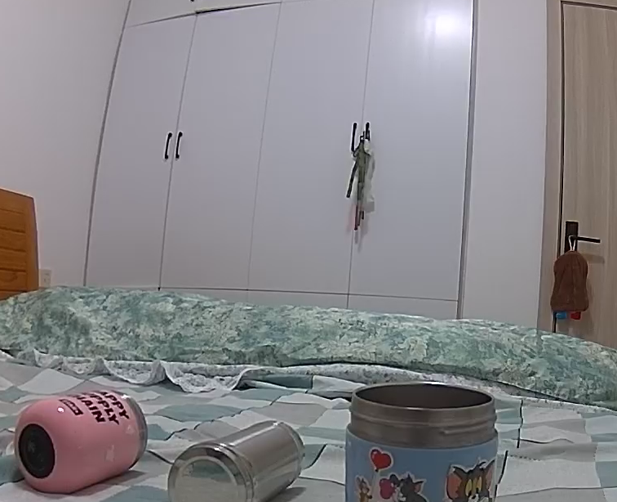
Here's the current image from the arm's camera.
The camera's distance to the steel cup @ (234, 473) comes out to 0.40 m.
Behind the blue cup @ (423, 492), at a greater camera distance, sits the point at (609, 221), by 1.91 m.
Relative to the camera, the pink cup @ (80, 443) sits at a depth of 0.47 m.
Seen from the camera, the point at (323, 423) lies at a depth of 0.85 m.
